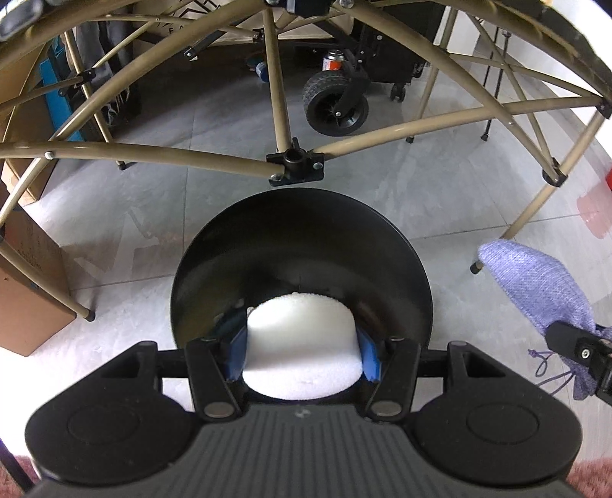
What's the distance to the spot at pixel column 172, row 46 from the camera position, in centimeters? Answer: 13cm
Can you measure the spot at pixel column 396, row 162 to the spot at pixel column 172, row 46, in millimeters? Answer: 683mm
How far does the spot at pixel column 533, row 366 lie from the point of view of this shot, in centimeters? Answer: 46cm
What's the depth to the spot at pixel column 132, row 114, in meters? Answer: 0.59m
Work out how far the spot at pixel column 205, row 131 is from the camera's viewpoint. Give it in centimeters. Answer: 74cm
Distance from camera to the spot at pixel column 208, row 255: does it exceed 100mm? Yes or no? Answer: Yes
